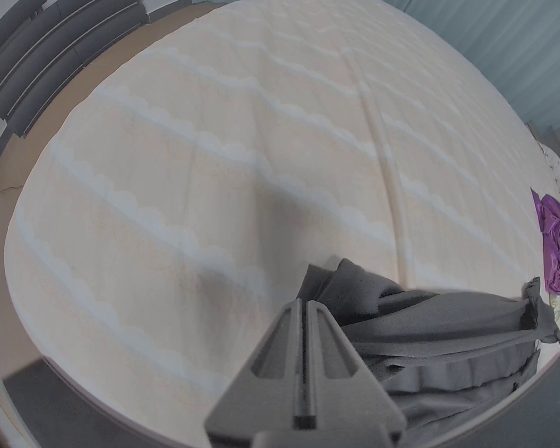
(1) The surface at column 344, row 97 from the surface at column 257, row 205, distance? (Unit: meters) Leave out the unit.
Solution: 0.161
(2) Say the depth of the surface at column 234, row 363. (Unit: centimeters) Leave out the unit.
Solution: 10.7
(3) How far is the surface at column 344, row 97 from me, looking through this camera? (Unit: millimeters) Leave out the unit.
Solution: 176
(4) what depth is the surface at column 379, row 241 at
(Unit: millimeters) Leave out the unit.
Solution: 139
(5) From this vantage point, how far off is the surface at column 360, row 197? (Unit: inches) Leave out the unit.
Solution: 5.8
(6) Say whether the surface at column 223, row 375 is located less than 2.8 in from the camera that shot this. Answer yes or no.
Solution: no
